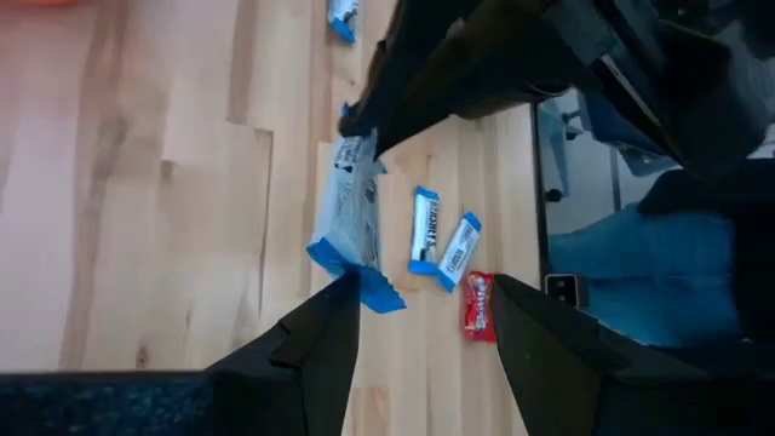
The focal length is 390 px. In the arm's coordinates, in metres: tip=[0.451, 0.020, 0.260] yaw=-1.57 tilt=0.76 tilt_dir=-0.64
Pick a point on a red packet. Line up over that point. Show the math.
Red packet: pixel (477, 316)
Where the gripper would land: (251, 306)
Error right in the picture ~ 0.242 m
Error up in the picture ~ -0.008 m
Picture right, in the arm's axes = (cos(yaw), sin(yaw)) = (cos(-1.57), sin(-1.57)) = (0.001, -1.000)
Picture up, in the arm's axes = (-sin(yaw), cos(yaw)) = (1.000, 0.001)
Move = error right * picture right + error up * picture up = 0.242 * (0.001, -1.000) + (-0.008) * (1.000, 0.001) = (-0.008, -0.242) m
New position = tip + move = (0.451, 0.020) + (-0.008, -0.242) = (0.443, -0.222) m
Length of the move = sqrt((-0.008)**2 + (-0.242)**2) = 0.242 m
Already lined up (within 0.02 m)? 0.242 >= 0.02, so no
